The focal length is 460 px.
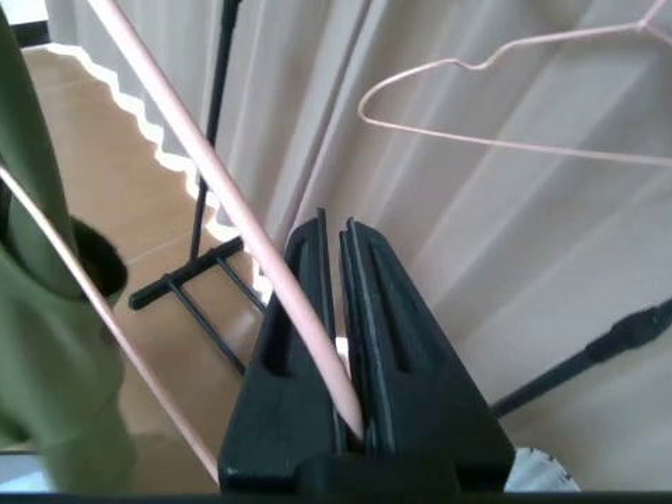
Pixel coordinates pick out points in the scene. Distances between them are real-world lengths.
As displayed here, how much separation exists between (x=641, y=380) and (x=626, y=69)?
1.549 feet

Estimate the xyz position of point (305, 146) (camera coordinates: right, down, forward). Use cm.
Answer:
(-6.3, -21.6, 94.2)

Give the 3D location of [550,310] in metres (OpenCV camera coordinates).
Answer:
(0.358, 0.098, 0.794)

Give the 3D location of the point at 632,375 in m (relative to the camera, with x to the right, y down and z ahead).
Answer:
(0.463, 0.195, 0.750)

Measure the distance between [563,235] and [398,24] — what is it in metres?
0.399

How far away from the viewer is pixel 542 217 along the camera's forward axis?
2.370 feet

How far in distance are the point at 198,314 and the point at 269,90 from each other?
60.0 centimetres

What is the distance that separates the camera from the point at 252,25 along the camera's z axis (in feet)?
2.947

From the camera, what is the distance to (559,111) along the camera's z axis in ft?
2.050

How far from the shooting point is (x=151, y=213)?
1318mm

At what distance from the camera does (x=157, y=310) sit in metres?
1.161

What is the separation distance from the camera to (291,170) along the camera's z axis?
1004mm

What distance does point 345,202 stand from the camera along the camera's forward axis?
95.1cm

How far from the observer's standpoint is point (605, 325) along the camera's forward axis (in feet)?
2.449

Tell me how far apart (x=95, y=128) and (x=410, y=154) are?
1140mm

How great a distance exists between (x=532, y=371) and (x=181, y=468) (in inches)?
29.69

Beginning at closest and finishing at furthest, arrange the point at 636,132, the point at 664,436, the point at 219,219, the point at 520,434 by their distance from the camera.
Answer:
the point at 636,132 < the point at 664,436 < the point at 520,434 < the point at 219,219

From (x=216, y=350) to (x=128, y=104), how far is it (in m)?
0.906

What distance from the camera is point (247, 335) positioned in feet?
3.902

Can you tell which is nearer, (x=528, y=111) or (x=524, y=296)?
(x=528, y=111)

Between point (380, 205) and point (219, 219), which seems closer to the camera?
point (380, 205)

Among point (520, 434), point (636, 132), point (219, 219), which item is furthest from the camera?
point (219, 219)

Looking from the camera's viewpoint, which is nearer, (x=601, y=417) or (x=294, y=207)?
(x=601, y=417)
